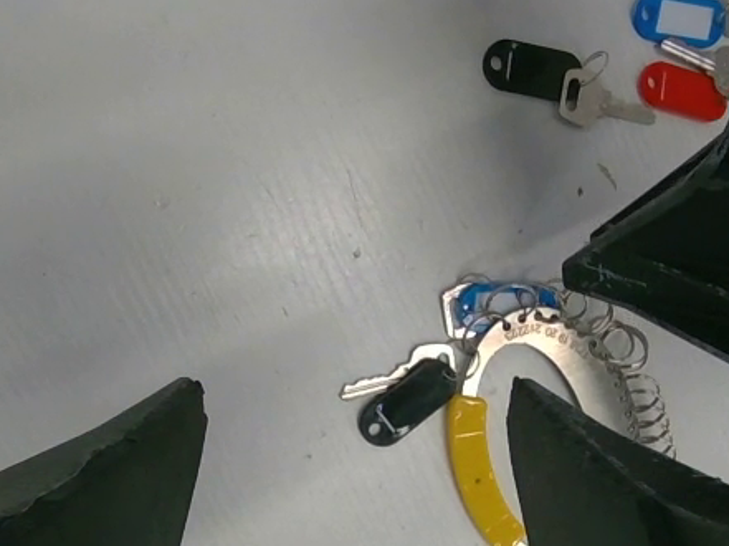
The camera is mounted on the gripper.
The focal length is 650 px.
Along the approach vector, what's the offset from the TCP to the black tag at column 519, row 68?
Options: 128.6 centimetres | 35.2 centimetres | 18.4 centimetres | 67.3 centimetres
18.4 centimetres
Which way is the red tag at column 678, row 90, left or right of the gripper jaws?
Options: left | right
right
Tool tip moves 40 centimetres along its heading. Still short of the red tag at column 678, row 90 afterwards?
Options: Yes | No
No
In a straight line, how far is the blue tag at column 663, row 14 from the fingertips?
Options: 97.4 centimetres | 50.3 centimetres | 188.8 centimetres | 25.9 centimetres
25.9 centimetres
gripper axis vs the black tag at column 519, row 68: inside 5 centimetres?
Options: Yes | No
No
